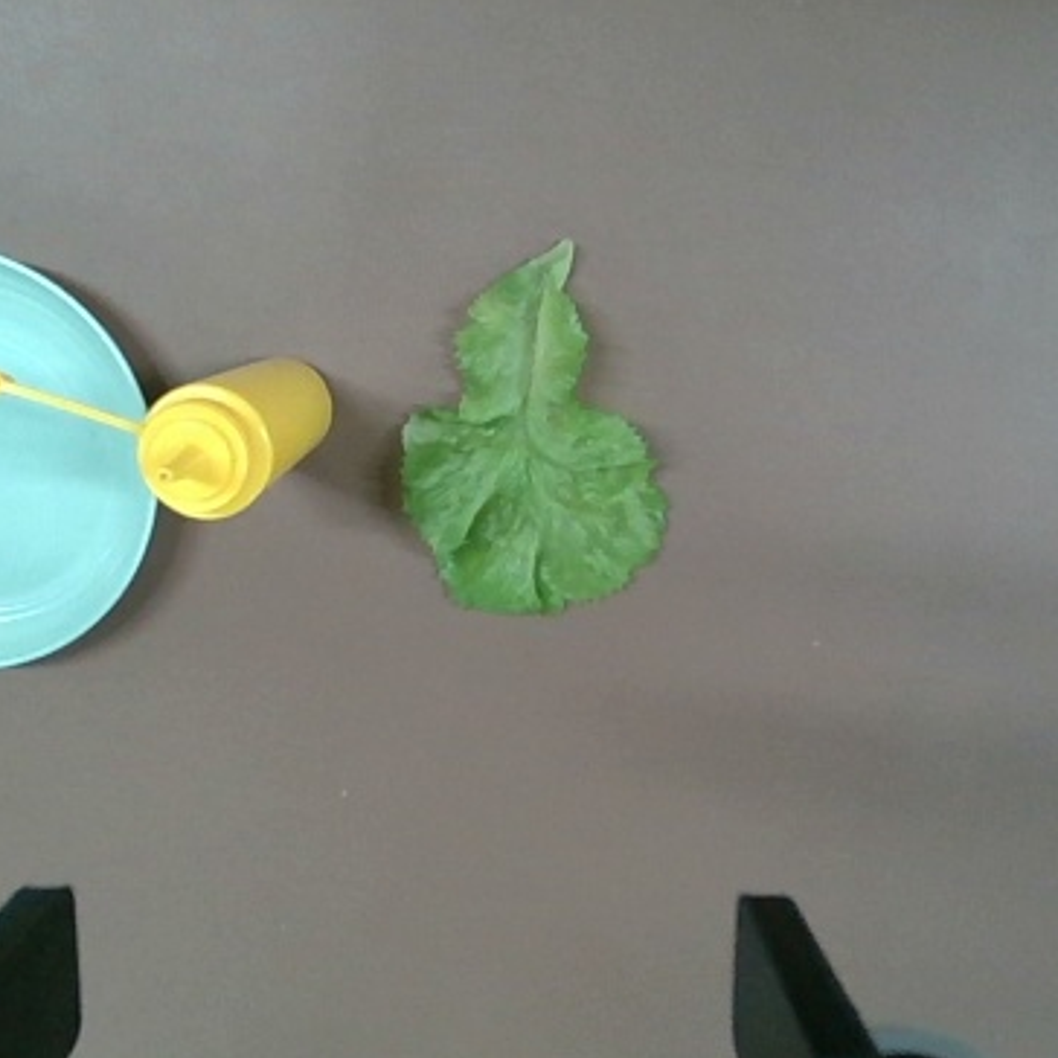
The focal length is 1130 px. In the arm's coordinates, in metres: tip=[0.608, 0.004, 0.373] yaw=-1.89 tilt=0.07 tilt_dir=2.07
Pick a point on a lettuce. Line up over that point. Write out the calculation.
Lettuce: pixel (530, 475)
Going straight down, the gripper lands at: (498, 505)
Error right in the image: about 0.015 m
Error up in the image: about 0.015 m
Image right, in the arm's axes = (cos(yaw), sin(yaw)) = (cos(-1.89), sin(-1.89)) = (-0.314, -0.949)
Image up, in the arm's axes = (-sin(yaw), cos(yaw)) = (0.949, -0.314)
Move = error right * image right + error up * image up = 0.015 * (-0.314, -0.949) + 0.015 * (0.949, -0.314) = (0.010, -0.019) m
New position = tip + move = (0.608, 0.004) + (0.010, -0.019) = (0.618, -0.015) m
Distance to move = sqrt(0.010^2 + (-0.019)^2) = 0.021 m
Lined up to begin with (within 0.02 m)? 0.021 >= 0.02, so no
